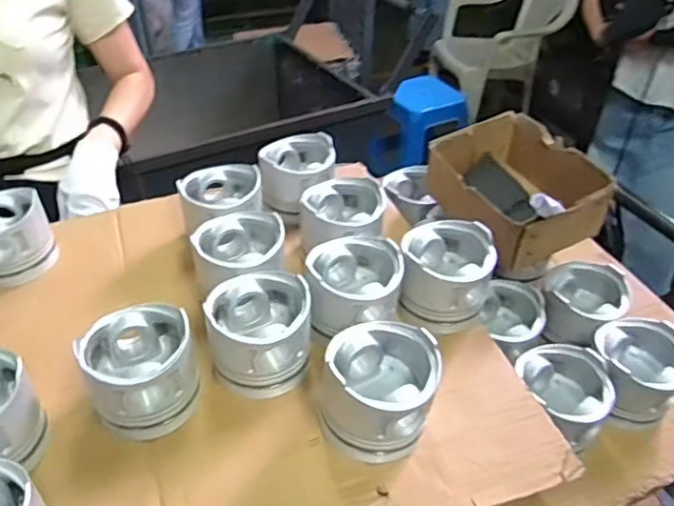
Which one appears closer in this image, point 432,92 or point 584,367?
point 584,367

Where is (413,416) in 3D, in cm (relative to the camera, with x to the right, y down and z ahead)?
(6.8, 14.6, 54.6)

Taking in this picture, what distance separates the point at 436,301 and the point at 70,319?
0.426 m

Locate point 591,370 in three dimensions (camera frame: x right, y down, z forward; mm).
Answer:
(283, 131, 694)

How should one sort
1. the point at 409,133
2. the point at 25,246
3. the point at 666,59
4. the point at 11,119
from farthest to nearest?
the point at 409,133 > the point at 666,59 > the point at 11,119 > the point at 25,246

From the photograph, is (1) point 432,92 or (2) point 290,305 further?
(1) point 432,92

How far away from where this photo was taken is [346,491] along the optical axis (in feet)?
1.767

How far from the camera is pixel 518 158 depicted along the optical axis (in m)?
0.911

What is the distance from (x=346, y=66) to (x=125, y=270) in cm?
212.1

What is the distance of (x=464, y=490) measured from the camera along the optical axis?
0.555 m

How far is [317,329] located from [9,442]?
1.047ft

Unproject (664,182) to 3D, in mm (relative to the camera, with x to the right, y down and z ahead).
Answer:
(844, -181, 1620)

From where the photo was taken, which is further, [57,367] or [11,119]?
[11,119]

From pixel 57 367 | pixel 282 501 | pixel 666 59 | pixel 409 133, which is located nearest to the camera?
pixel 282 501

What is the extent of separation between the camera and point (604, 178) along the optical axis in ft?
2.580

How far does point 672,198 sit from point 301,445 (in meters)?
1.482

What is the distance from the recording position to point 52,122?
986 millimetres

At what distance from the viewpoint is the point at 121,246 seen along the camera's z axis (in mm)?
809

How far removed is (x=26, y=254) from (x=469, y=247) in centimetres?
54.3

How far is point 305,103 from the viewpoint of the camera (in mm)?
2416

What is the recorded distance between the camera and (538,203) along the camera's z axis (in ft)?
2.329

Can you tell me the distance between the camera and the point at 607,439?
2.360 feet

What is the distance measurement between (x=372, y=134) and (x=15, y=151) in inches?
62.24
